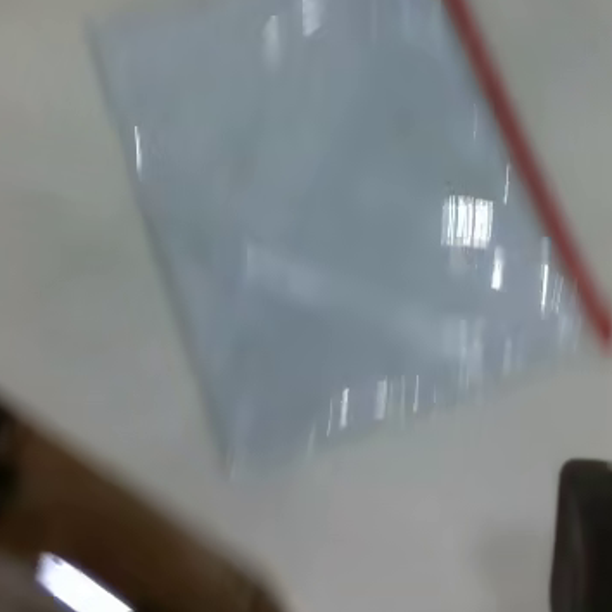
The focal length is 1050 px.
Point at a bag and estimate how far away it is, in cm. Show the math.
Position in the image: (331, 201)
Endpoints: (161, 267), (512, 108)
Span in pixels = √((512 − 161)² + (267 − 108)²) = 385 px
Real span ≈ 23.1 cm
Distance = focal length × real span / span in pixels = 1050 × 23.1 / 385 = 63.0 cm
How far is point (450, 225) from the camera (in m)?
0.617
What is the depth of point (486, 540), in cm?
57.1
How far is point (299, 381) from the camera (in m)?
0.605
